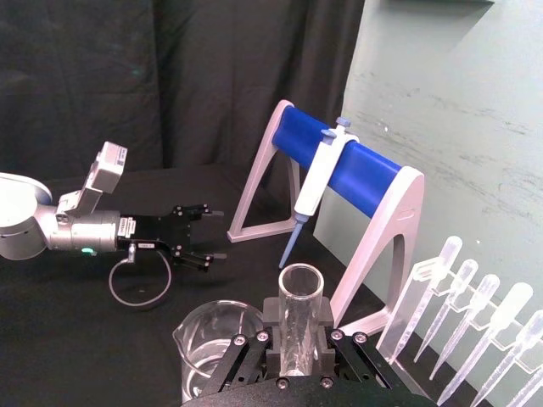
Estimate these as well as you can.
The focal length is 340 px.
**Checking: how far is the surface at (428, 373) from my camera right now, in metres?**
Roughly 0.456 m

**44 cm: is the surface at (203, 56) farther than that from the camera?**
Yep

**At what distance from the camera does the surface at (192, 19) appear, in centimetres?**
Roughly 73.0 cm

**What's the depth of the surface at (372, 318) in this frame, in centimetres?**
Roughly 51.1 cm

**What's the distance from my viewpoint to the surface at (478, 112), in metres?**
Roughly 0.659 m

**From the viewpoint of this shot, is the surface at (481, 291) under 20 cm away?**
Nope

